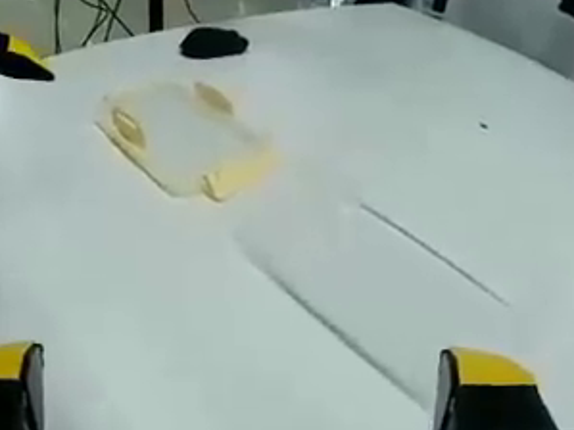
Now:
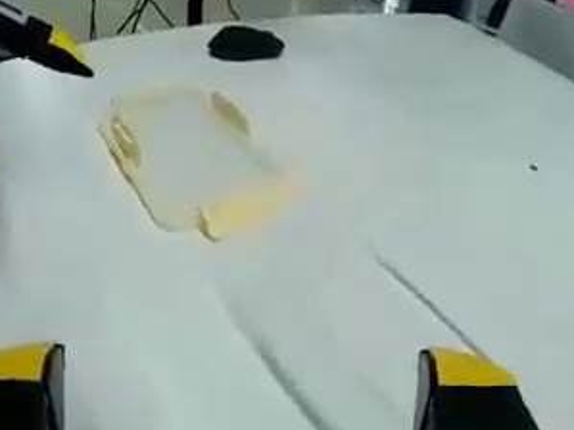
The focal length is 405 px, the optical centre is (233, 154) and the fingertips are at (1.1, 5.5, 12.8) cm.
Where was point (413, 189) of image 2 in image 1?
[385, 150]
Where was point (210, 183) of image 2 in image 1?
[207, 156]
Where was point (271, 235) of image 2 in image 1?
[268, 193]
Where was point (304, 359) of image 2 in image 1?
[320, 290]
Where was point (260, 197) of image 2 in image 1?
[252, 165]
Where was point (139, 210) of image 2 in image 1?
[146, 183]
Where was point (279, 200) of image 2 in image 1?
[270, 166]
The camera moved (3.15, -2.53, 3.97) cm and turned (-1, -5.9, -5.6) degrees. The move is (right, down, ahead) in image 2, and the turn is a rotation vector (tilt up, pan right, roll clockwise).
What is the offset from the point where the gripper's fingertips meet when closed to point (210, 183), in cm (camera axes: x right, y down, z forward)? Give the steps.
Match in image 1: (207, 156)
Lens distortion: small
With the camera's turn undone = (207, 156) rotated by (1, 5.9, 5.6) degrees = (249, 148)
Disparity in x = 249 - 210 = 39 px
Pixels from centre = 249 - 233 = 16 px
Depth = (focal length × move right - pixels from centre × move ahead) / disparity = (405 × 3.15 - 16 × 3.97) / 39 = (1275.75 - 63.52) / 39 = 1212.23 / 39 = 31.1 cm
Right of the camera = (x - centre x) × depth / focal length = (210 - 233) × 31.1 / 405 = -1.8 cm
Down from the camera = (y - centre y) × depth / focal length = (183 - 154) × 31.1 / 405 = 2.2 cm
Offset = (right, down, depth) - fingertips = (-1.8, 2.2, 31.1) - (1.1, 5.5, 12.8) = (-2.9, -3.3, 18.3) cm
Between the fingers? no
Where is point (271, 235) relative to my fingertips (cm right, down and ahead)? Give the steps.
Match in image 1: (268, 193)
Lens distortion: small
With the camera's turn undone = (268, 193) rotated by (1, 5.9, 5.6) degrees = (307, 192)
Disparity in y = 192 - 235 = -43 px
Pixels from centre = 192 - 154 = 38 px
Depth = (focal length × move down - pixels from centre × move ahead) / disparity = (405 × (-2.53) - 38 × 3.97) / (-43) = (-1024.65 - 150.86) / (-43) = -1175.51 / (-43) = 27.3 cm
Right of the camera = (x - centre x) × depth / focal length = (271 - 233) × 27.3 / 405 = 2.6 cm
Down from the camera = (y - centre y) × depth / focal length = (235 - 154) × 27.3 / 405 = 5.5 cm
Offset = (right, down, depth) - fingertips = (2.6, 5.5, 27.3) - (1.1, 5.5, 12.8) = (1.5, 0.0, 14.5) cm
Between the fingers? no
